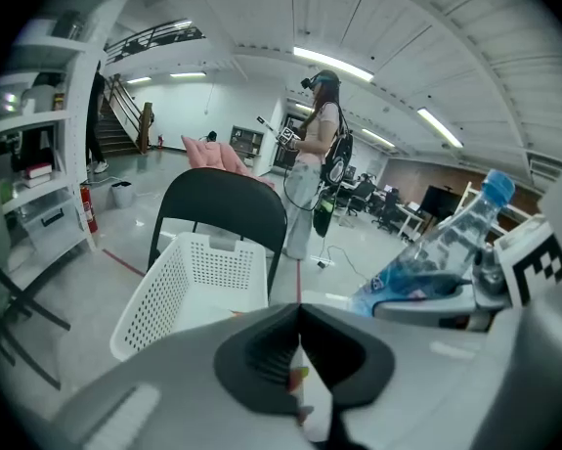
What's nearer the camera in this picture, the point at x=415, y=312 or the person seen at x=312, y=157? Closer: the point at x=415, y=312
What's nearer the camera in this picture, the point at x=203, y=108 or the basket seen at x=190, y=284? Closer: the basket seen at x=190, y=284
What's nearer the camera in this picture, the point at x=177, y=307 or the point at x=181, y=154? Closer: the point at x=177, y=307
What's nearer the camera in this picture, the point at x=316, y=282 or the point at x=216, y=300? Closer: the point at x=216, y=300
how about the point at x=289, y=202, is it farther than 2700 millimeters from the camera no
I'm wondering how far the point at x=181, y=154 is from the person seen at x=312, y=157. (in millimeters) approx 4606 millimeters
